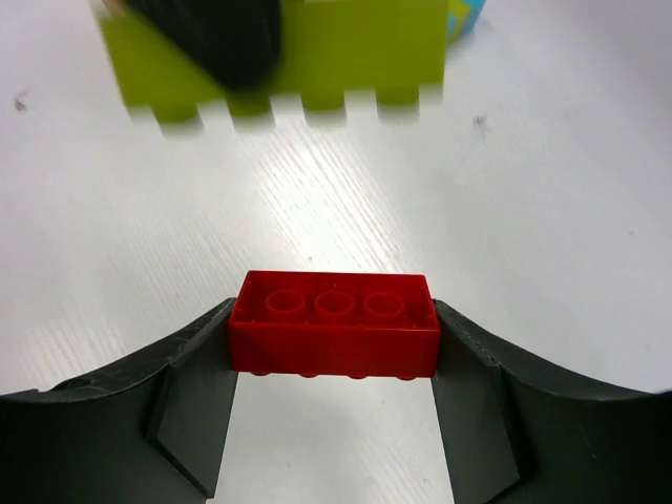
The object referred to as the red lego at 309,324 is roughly 63 millimetres long.
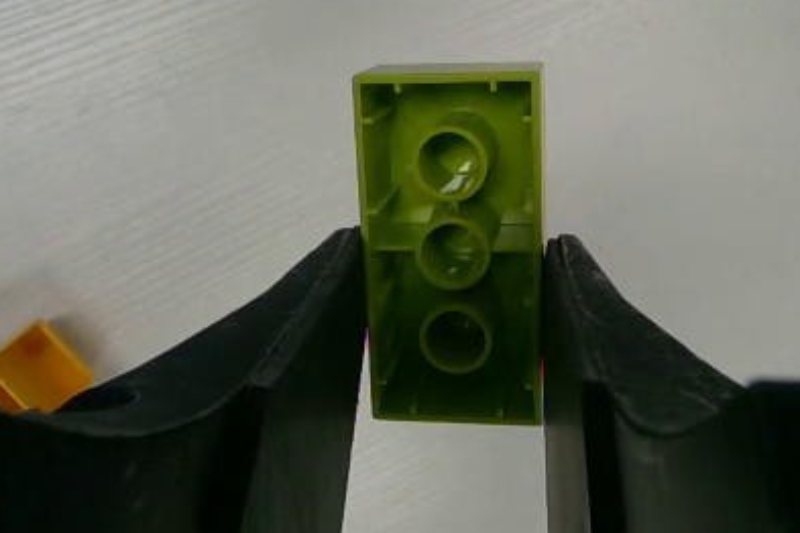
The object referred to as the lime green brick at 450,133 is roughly 62 millimetres long.
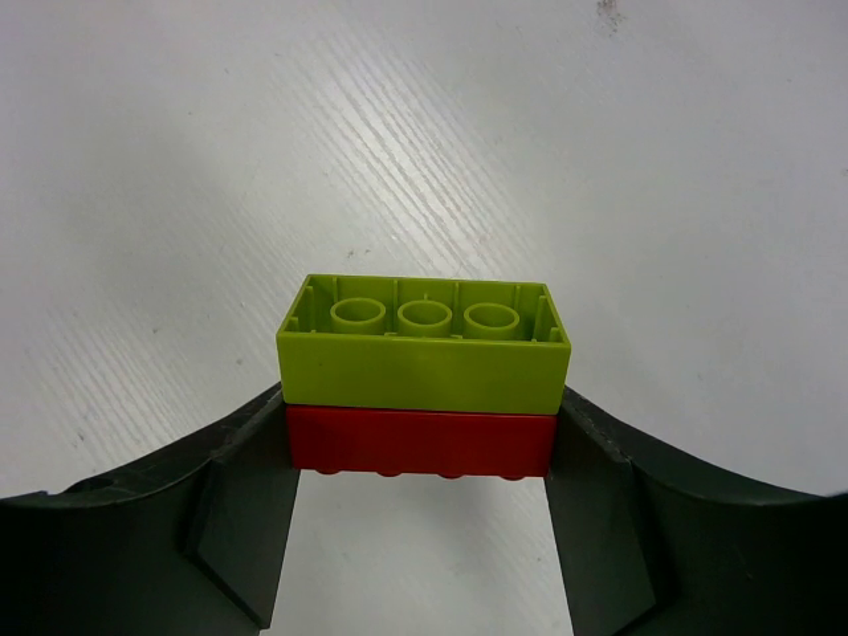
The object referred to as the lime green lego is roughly 63 millimetres long.
